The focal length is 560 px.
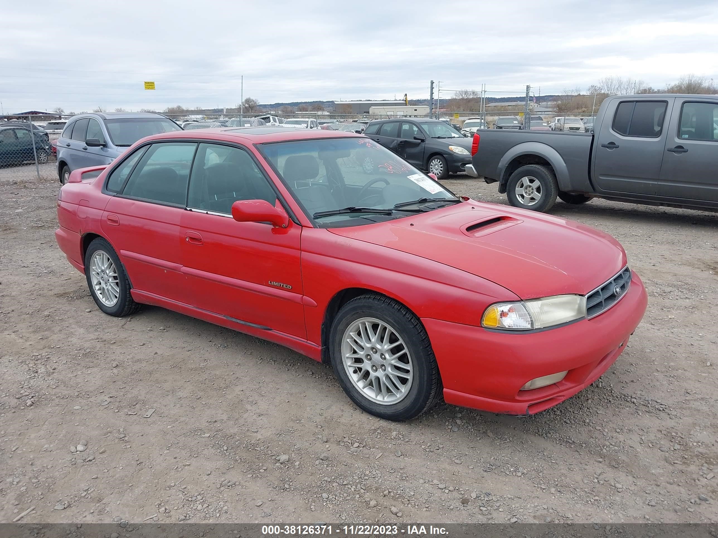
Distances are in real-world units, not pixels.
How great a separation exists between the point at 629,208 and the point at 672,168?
2.06m

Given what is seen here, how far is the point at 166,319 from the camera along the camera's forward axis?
4934mm

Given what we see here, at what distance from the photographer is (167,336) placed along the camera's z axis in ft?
15.0

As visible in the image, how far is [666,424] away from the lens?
3.17 m

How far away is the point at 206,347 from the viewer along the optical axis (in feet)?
14.3

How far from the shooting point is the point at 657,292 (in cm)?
526

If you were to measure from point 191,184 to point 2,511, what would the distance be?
235 cm

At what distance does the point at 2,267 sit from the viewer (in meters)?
6.60

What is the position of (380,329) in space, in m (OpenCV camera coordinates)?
(0.12, 0.34, 3.15)

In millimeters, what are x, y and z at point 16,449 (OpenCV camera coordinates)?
(-1860, 983, 3064)

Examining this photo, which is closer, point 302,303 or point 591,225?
point 302,303

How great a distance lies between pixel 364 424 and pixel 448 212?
4.92 ft

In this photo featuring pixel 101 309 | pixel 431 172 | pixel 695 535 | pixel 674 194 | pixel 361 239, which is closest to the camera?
pixel 695 535

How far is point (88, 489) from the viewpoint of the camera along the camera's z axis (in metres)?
2.73

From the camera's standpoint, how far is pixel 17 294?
562 centimetres

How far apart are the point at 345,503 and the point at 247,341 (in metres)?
2.08

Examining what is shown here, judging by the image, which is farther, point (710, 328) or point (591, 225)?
point (591, 225)

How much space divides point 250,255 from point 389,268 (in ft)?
3.46

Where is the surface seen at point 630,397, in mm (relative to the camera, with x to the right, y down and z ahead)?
(1672, 789, 3471)

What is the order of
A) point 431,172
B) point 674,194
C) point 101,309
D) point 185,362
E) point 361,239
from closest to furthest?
1. point 361,239
2. point 185,362
3. point 101,309
4. point 674,194
5. point 431,172

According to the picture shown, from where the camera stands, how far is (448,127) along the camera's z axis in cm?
1509

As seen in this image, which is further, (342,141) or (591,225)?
(591,225)

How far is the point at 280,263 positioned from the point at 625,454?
7.18ft
